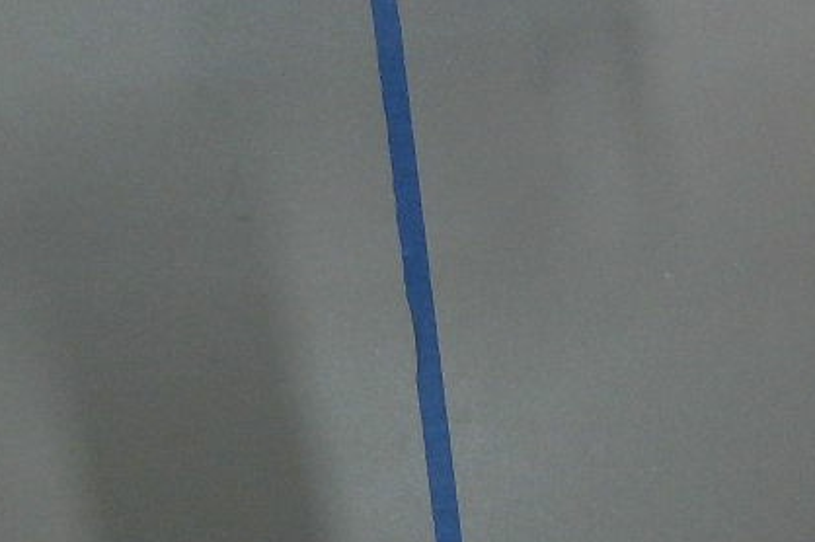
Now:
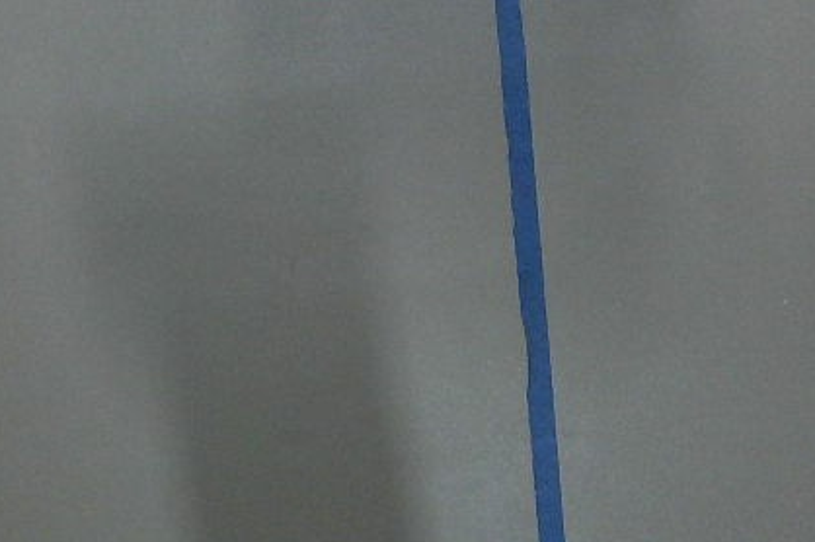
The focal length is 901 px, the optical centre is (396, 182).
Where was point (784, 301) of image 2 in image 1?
[668, 274]
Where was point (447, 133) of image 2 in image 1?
[325, 118]
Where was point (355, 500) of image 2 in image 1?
[247, 498]
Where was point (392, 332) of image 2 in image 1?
[277, 325]
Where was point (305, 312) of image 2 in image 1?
[186, 309]
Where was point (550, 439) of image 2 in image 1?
[442, 425]
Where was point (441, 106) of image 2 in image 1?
[318, 90]
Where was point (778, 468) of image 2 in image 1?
[668, 441]
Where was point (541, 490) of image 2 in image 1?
[434, 477]
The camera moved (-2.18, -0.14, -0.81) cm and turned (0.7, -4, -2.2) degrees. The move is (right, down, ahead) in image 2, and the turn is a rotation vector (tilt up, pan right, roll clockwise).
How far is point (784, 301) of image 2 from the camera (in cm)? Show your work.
In image 1: (668, 274)
Lens distortion: small
Without the rotation = (668, 274) rotated by (-0.7, 4, 2.2) degrees = (735, 299)
Shift in x = 735 - 784 = -49 px
Pixels from centre = 735 - 396 = 339 px
Depth = (focal length * move right - pixels from centre * move ahead) / shift = (901 * (-2.18) - 339 * (-0.81)) / (-49) = (-1964.18 - (-274.59)) / (-49) = -1689.59 / (-49) = 34.5 cm
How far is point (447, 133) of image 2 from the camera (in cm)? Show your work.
In image 1: (325, 118)
Lens distortion: small
Without the rotation = (325, 118) rotated by (-0.7, 4, 2.2) degrees = (390, 128)
Shift in x = 390 - 447 = -57 px
Pixels from centre = 390 - 396 = -6 px
Depth = (focal length * move right - pixels from centre * move ahead) / shift = (901 * (-2.18) - (-6) * (-0.81)) / (-57) = (-1964.18 - 4.86) / (-57) = -1969.04 / (-57) = 34.5 cm
